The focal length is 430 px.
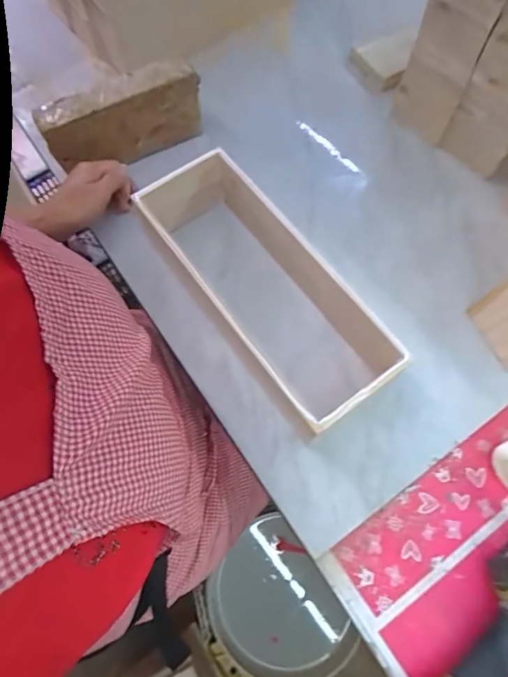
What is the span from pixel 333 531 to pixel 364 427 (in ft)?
0.378

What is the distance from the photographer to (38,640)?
202 millimetres

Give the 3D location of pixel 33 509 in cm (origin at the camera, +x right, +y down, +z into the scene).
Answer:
(-10.3, 8.0, 20.2)

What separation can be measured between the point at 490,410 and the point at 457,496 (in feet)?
0.340

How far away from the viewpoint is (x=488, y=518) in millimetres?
466

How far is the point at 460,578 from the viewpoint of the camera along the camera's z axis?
442mm

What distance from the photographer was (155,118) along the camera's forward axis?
1.901 feet

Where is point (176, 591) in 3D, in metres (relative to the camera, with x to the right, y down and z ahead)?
(-0.085, 0.276, 0.473)

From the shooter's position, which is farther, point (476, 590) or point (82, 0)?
point (82, 0)

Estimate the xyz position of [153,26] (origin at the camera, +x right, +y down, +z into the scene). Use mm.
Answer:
(-147, -458, 637)

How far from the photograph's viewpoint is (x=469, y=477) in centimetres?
47.9

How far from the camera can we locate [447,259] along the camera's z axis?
1.831 ft

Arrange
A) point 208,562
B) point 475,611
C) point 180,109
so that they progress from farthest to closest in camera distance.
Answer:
1. point 180,109
2. point 208,562
3. point 475,611

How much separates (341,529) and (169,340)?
11.21 inches

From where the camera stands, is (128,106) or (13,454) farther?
(128,106)

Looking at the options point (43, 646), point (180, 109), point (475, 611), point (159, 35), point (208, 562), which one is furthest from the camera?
point (159, 35)

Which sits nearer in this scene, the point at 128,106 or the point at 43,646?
the point at 43,646

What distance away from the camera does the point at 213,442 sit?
53.0cm

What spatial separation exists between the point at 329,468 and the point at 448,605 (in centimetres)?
17.6

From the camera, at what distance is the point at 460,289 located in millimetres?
545

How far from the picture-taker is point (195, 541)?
473mm

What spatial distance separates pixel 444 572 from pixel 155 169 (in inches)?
24.55

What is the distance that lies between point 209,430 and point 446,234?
39.5cm
